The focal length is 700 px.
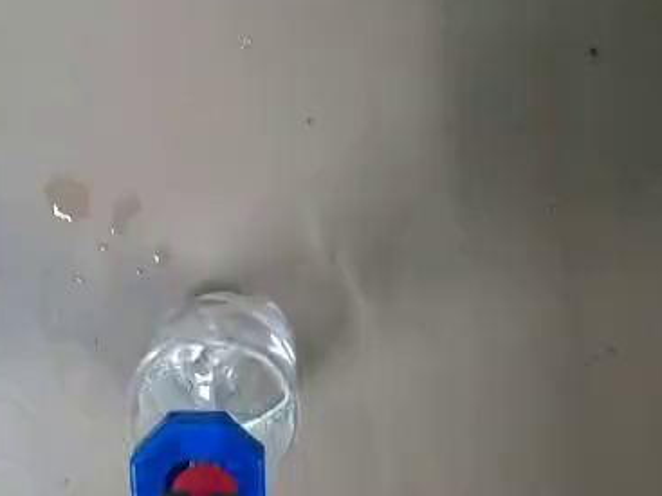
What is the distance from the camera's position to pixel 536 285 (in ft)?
0.910

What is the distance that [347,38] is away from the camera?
0.257 m

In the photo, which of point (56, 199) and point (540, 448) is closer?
point (56, 199)

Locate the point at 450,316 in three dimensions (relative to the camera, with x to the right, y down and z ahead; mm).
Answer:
(45, 27, 277)

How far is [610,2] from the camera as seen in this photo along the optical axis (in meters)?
0.262

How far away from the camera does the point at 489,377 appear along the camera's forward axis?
0.283m

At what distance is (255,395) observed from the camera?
0.205m

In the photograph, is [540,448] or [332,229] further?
[540,448]

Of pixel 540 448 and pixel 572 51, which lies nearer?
pixel 572 51

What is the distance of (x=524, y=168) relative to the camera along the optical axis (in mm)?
270

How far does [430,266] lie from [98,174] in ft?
0.431

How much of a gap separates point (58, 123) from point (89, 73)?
0.073 feet

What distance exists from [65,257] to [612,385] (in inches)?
8.67

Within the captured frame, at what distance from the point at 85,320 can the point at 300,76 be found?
0.126 m

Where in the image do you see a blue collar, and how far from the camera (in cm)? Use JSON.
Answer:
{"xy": [193, 455], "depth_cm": 16.8}

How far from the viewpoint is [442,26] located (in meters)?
0.259

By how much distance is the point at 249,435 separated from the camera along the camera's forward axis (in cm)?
17.5

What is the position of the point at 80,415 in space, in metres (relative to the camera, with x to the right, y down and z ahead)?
(-0.103, 0.069, 0.275)
